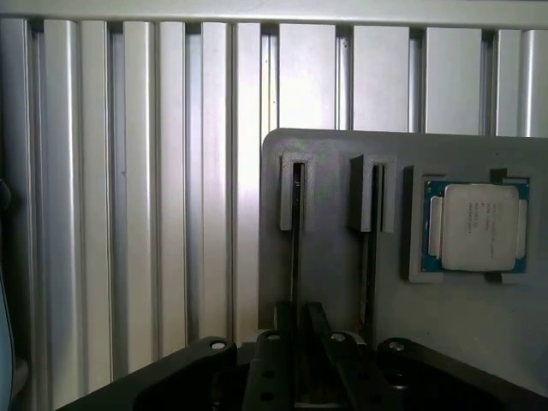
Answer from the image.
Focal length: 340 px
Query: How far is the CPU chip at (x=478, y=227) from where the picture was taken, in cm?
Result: 16.1 centimeters.
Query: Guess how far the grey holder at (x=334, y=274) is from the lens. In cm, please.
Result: 17.4 centimeters.
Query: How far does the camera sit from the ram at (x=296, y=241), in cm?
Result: 16.9 centimeters.
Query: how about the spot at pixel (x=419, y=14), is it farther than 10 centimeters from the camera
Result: Yes.
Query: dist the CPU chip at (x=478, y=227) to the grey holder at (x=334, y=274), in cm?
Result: 7.3 centimeters.
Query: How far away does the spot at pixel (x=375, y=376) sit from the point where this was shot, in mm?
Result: 82 millimeters.
